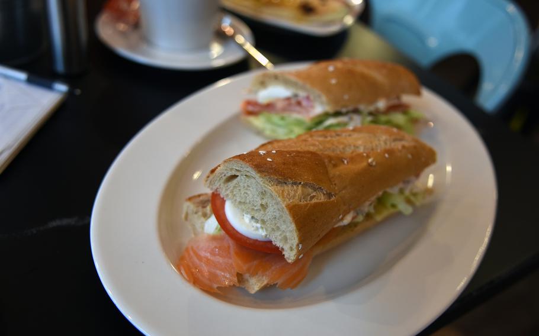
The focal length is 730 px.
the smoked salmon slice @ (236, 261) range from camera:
40 centimeters
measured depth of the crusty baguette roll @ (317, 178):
41 centimeters
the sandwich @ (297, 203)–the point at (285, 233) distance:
2 centimeters
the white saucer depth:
57 centimeters
